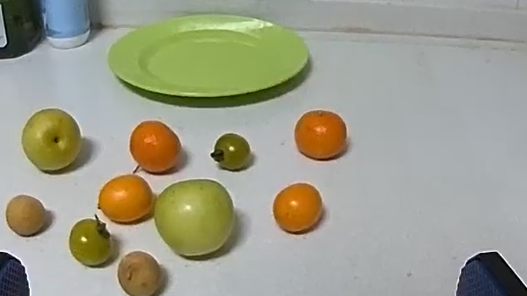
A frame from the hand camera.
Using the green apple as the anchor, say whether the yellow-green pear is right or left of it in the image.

Left

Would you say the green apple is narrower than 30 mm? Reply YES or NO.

NO

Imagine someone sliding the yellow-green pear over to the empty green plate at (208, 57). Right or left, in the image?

Right

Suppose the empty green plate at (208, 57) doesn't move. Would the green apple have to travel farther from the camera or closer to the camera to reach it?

Farther

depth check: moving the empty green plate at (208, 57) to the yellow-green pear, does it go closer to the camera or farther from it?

Closer

